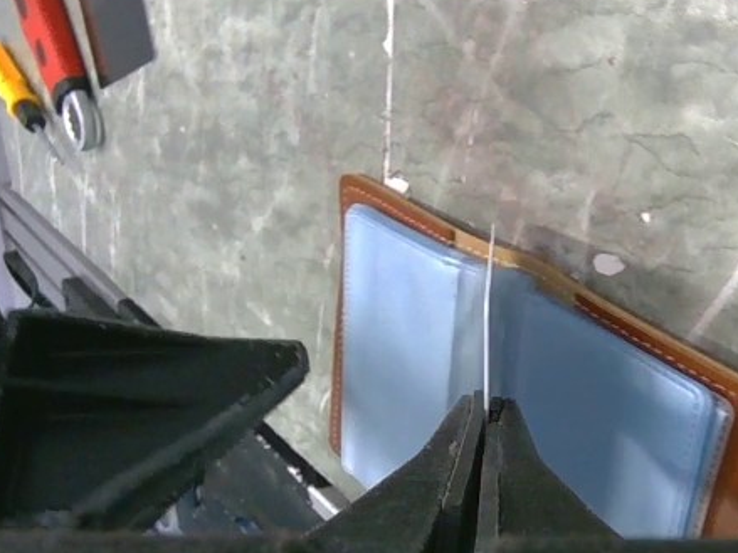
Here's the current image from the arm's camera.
[INFO] deeper of the point at (720, 36) and the point at (110, 469): point at (110, 469)
[INFO] farther one between the point at (493, 474) and the point at (306, 190): point at (306, 190)
[INFO] nearest to cam (the point at (51, 419)|the point at (663, 133)): point at (663, 133)
[INFO] the point at (219, 212) camera distance (inches): 13
